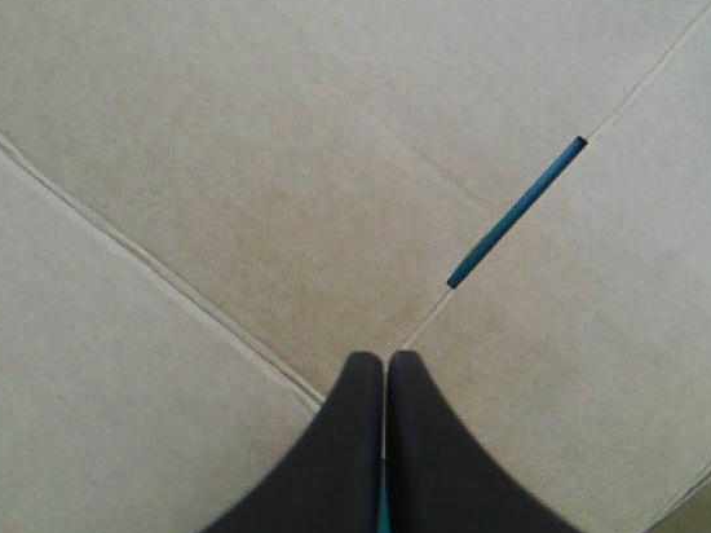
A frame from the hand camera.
estimated depth of the spot at pixel (x=568, y=286) ... 19.6 centimetres.
estimated depth of the spot at pixel (x=155, y=265) ... 20.9 centimetres.
closest to lens, the spot at pixel (x=643, y=5) or the spot at pixel (x=372, y=422) ... The spot at pixel (x=372, y=422).
